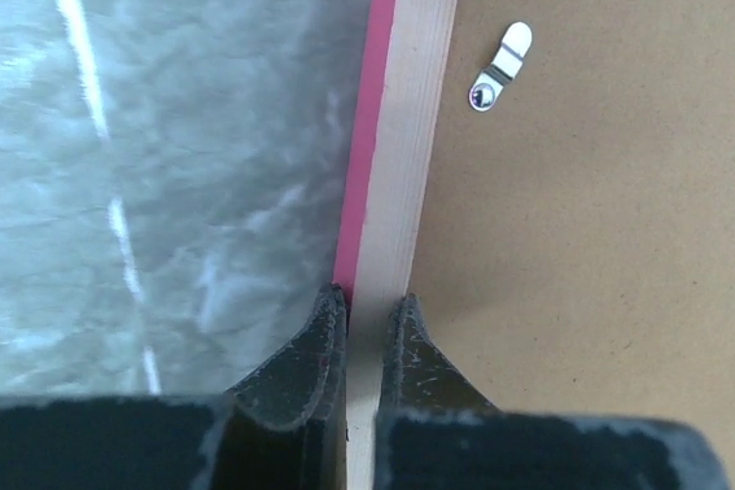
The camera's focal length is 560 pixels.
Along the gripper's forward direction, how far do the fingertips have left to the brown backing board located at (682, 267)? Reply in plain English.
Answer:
Still 3.2 centimeters.
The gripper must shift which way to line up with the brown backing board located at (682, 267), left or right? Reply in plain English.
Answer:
Going by the photo, right.
